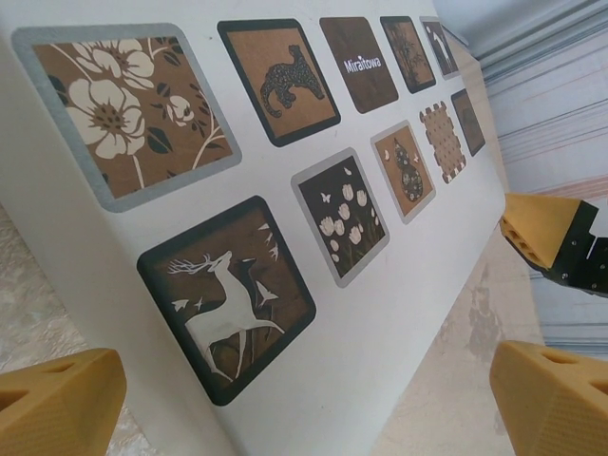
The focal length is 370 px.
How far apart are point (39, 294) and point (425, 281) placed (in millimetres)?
147

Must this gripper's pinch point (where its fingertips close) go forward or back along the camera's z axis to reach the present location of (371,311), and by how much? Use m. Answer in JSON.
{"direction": "forward", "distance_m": 0.030}

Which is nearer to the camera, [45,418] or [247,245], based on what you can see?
[45,418]

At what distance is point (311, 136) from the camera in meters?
0.121

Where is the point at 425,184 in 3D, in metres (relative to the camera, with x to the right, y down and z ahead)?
(0.058, -0.019, 0.170)

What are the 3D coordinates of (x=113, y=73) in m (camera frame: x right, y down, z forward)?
(-0.041, -0.033, 0.080)

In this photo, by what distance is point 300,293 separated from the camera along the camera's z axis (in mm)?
104

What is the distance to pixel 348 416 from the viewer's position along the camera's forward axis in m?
0.107

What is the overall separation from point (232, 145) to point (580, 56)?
65.8 centimetres

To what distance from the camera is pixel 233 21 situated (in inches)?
4.25

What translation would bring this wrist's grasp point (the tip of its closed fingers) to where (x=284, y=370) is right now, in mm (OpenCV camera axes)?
(-5, 3, 1)

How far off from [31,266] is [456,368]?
0.328 m

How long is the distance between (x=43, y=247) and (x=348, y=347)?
0.101m

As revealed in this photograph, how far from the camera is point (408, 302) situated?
141 mm

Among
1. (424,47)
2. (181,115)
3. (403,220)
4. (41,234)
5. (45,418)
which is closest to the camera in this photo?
(45,418)

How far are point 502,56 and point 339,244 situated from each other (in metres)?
0.655

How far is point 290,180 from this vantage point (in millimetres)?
111

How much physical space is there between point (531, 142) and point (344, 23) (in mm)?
563

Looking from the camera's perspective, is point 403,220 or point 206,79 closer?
point 206,79

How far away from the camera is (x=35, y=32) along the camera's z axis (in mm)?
72

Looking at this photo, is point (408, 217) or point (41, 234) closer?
point (41, 234)

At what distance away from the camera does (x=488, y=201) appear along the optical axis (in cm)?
22.6

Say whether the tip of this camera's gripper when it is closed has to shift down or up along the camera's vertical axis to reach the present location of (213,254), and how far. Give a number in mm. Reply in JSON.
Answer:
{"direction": "up", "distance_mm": 27}

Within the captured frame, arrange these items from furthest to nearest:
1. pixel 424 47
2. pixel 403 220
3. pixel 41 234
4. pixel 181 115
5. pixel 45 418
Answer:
pixel 424 47
pixel 403 220
pixel 41 234
pixel 181 115
pixel 45 418

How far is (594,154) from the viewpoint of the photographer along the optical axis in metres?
0.531

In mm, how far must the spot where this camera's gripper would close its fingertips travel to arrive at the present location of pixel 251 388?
15

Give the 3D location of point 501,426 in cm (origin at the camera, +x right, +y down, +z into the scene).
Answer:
(20.3, 20.2, 36.9)
